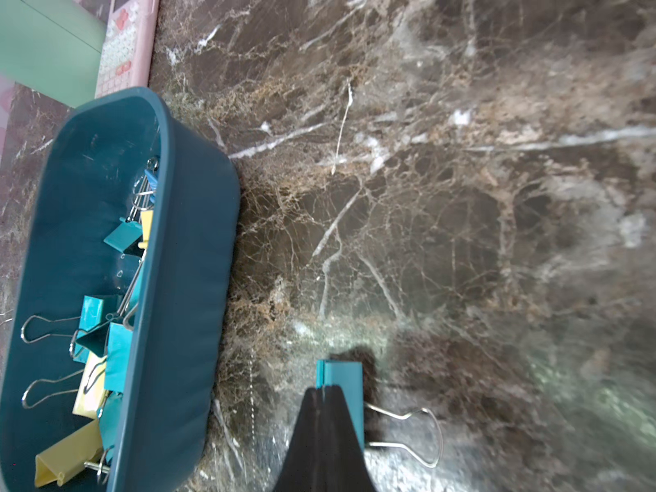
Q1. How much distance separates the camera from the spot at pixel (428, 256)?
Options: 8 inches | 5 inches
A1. 5 inches

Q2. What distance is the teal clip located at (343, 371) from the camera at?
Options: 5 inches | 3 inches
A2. 5 inches

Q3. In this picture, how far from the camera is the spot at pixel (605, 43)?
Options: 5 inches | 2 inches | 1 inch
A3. 5 inches

